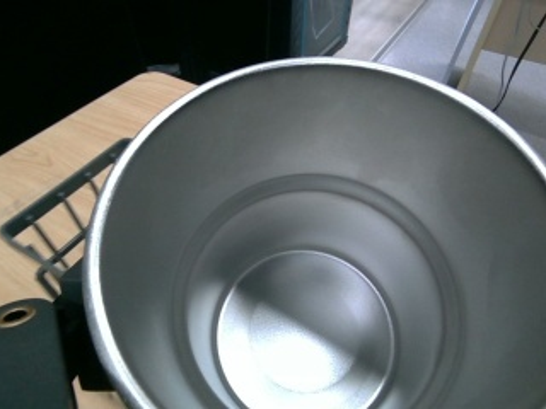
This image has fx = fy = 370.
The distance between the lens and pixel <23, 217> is 0.2m.
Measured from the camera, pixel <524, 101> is 1.6m away.
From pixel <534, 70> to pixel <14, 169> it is 2.2m.
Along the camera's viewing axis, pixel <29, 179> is 0.4m out.
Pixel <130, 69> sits 1.2m from the camera.
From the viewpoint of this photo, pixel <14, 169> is 0.4m away.
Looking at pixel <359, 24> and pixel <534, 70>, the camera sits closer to pixel <534, 70>.
